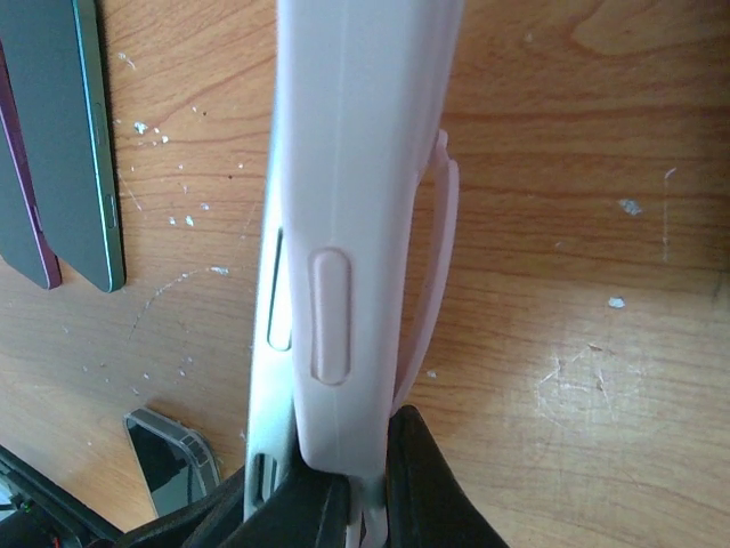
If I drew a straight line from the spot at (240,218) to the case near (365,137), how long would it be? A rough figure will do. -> 13 cm.
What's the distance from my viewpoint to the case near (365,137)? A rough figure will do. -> 5 cm.
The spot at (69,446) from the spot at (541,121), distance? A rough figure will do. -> 47 cm.
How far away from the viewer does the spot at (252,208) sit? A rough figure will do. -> 16 cm.
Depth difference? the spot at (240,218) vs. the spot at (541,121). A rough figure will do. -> 7 cm.
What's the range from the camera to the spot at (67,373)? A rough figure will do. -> 34 cm.
